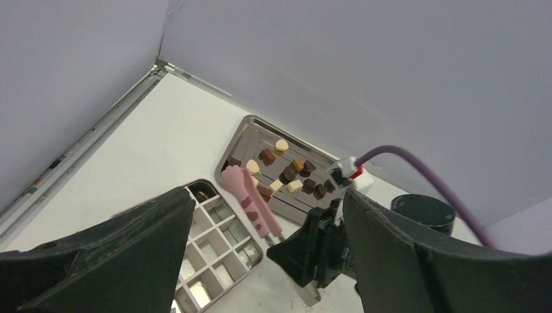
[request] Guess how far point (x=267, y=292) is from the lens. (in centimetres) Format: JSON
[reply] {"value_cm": 48.7}
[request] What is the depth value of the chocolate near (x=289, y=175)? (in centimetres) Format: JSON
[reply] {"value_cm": 68.0}
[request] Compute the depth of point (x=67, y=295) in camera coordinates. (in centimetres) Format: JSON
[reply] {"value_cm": 6.1}
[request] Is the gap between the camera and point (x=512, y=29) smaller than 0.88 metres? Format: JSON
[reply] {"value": true}
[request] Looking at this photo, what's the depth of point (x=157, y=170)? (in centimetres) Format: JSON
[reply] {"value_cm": 53.9}
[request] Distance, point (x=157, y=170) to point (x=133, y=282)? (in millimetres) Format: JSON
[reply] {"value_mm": 486}
